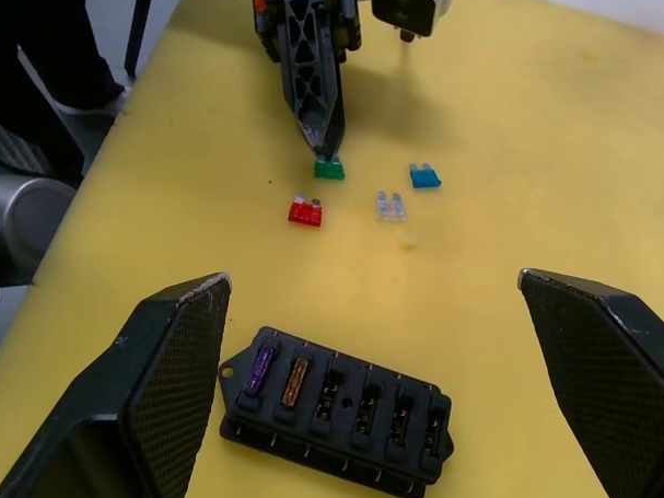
> Along the viewing direction, how far away is the point at (408, 215), in cm?
25.2
> The point at (523, 173) or the point at (630, 352): which one is farther away from the camera?
point at (523, 173)
> Estimate the camera's range to the point at (584, 351). Report lengths in cm.
7.7
> Judge whether the point at (400, 383) lies more than 40 cm away from the camera. True or false?
false
> what is distance of the point at (289, 184) to the camera
Report lengths in cm.
24.6
> At what distance from the camera does the point at (419, 61) appear, in cm?
31.6
> how far away is the point at (400, 383) from the point at (289, 184)
Report lengths in cm.
12.6
